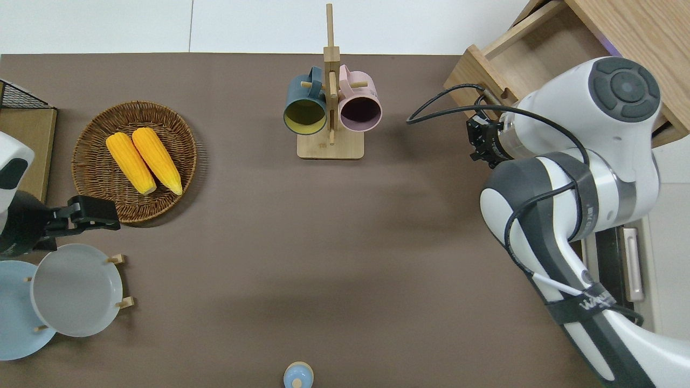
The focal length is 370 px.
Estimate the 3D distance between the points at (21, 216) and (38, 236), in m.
0.032
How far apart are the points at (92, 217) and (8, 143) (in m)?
0.121
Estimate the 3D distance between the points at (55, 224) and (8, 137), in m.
0.115
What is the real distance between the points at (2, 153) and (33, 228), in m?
0.089
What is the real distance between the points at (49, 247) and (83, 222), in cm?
9.9
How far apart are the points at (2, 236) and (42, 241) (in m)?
0.157
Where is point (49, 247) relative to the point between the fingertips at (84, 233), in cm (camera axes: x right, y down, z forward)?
-3.8, 1.8, -1.3
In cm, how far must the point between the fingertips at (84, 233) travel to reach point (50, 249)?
4.4
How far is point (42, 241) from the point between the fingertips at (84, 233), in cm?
4.7
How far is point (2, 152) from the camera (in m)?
0.340
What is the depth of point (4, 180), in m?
0.341
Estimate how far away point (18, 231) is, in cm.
37.5
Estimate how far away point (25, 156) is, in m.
0.352
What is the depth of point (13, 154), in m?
0.343
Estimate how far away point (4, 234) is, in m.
0.362
